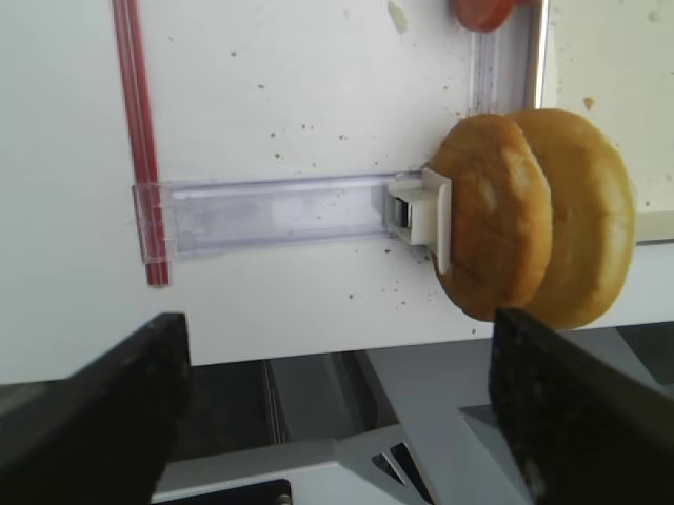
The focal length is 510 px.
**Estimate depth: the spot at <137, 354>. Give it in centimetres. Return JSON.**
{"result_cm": 9.4}

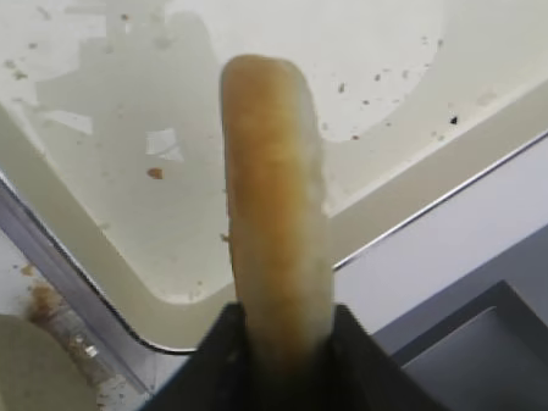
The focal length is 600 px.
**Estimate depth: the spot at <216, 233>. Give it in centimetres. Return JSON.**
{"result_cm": 26.0}

